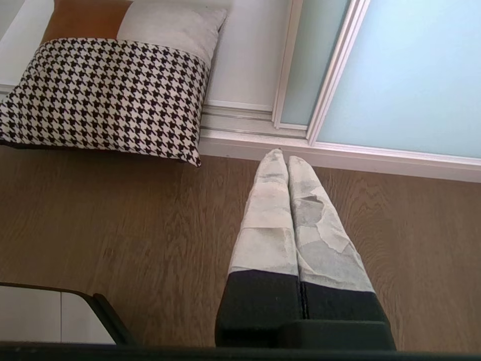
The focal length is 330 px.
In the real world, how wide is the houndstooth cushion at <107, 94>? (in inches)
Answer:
8.9 in
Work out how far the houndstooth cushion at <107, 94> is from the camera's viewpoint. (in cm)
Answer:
62.0 cm
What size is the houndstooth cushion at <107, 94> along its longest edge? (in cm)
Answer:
36.2 cm
